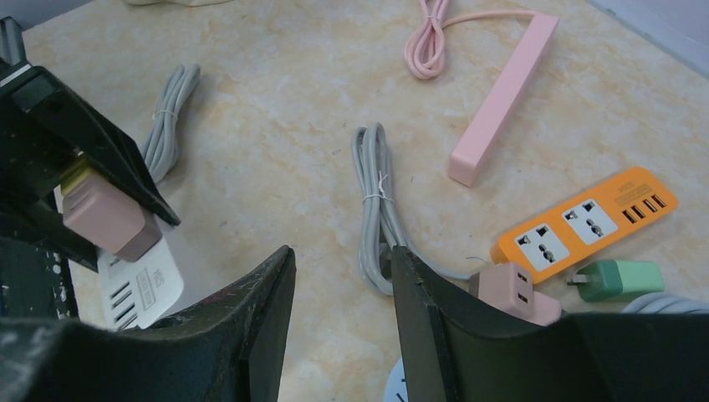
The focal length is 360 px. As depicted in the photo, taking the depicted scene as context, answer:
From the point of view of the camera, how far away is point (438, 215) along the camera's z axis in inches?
14.17

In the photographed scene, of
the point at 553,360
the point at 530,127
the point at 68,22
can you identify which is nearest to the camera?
the point at 553,360

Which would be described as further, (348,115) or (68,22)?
(68,22)

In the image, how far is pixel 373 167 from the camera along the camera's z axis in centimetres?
34.1

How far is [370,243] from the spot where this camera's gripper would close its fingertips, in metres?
0.158

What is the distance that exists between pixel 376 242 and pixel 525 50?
269 millimetres

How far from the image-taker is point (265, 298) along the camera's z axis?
98mm

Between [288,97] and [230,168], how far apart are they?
0.116 meters

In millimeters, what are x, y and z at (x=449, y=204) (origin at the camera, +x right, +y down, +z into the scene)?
(95, 1, 364)

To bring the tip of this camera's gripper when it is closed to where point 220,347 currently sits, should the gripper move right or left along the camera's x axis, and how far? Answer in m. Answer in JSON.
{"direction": "left", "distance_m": 0.020}

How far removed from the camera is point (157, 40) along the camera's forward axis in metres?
0.532

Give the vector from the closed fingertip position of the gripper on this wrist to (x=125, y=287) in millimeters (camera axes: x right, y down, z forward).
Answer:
(-131, 29, 63)

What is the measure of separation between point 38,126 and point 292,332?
0.238m

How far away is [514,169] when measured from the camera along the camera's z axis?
1.223ft

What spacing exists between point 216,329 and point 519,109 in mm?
419

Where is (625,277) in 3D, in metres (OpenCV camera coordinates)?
(0.209, 0.057, 0.276)

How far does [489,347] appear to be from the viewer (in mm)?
49

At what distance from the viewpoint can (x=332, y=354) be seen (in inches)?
12.38

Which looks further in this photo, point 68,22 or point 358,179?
point 68,22

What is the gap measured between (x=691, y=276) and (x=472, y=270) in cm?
18.4

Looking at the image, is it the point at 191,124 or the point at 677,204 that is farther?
the point at 191,124

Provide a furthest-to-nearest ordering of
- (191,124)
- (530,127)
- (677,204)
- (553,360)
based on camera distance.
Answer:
(191,124)
(530,127)
(677,204)
(553,360)

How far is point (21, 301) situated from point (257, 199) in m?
0.260

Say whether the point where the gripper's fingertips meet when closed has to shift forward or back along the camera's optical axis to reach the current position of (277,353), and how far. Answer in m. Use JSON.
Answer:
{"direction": "back", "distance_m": 0.036}

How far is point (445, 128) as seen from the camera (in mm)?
405

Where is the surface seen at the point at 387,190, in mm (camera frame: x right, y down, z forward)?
(31, -13, 349)

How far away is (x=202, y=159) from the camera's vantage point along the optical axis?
42.4 centimetres
